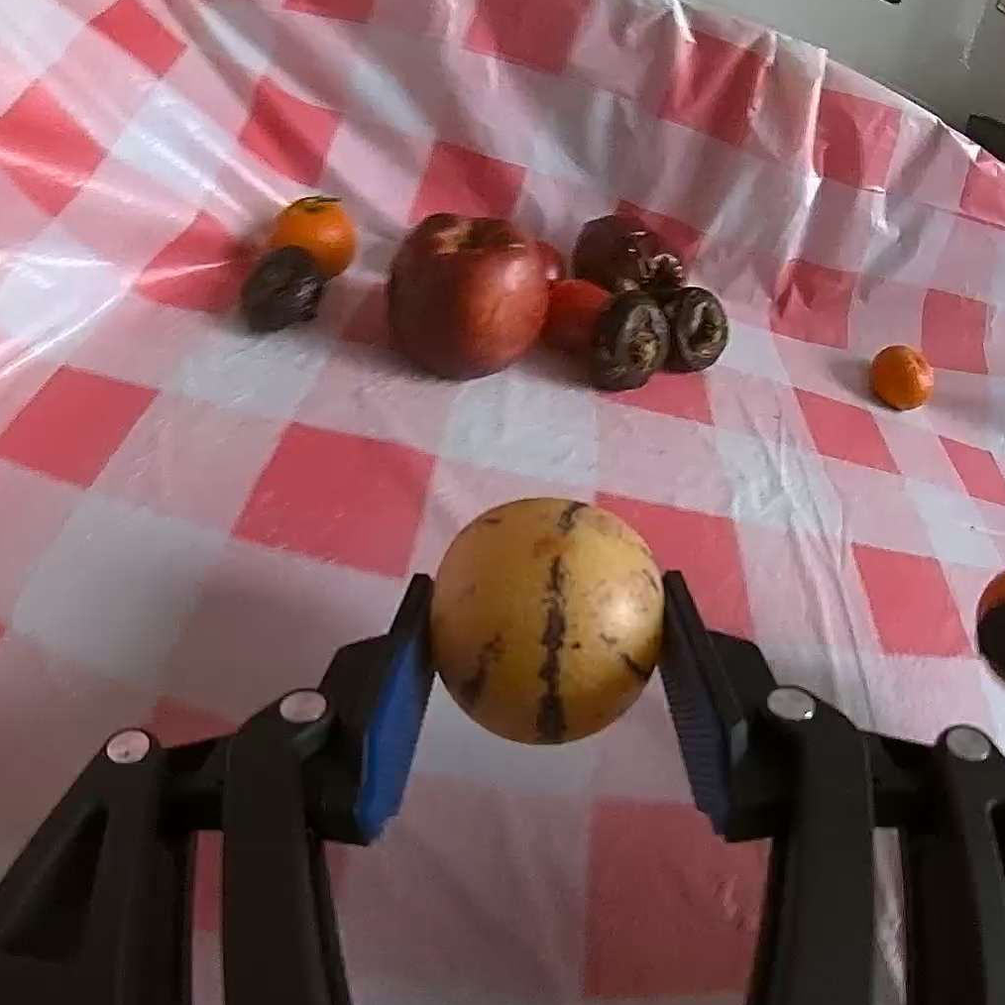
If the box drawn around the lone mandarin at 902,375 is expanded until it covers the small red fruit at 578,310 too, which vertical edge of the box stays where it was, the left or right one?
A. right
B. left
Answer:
A
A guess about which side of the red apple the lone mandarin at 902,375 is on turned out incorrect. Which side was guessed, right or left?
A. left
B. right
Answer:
A
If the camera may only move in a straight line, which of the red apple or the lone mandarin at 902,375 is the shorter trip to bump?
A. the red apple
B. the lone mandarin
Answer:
A
